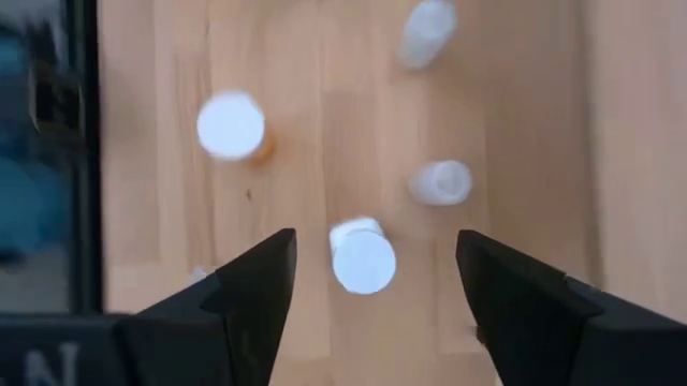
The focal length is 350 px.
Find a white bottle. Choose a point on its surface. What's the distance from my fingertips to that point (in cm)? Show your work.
Where the fingertips would meet: pixel (376, 252), depth ≈ 10.9 cm
White bottle: pixel (430, 27), depth ≈ 24.4 cm
Forward = object depth − fingertip depth = 24.4 − 10.9 = 13.5 cm
Right of the fingertips ≈ 5.1 cm
Down from the fingertips ≈ -13.5 cm
Distance = √(forward² + right² + down²) = √(13.5² + 5.1² + (-13.5)²) = 19.8 cm
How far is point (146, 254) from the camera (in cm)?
29.0
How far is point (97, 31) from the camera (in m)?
0.297
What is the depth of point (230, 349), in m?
0.065
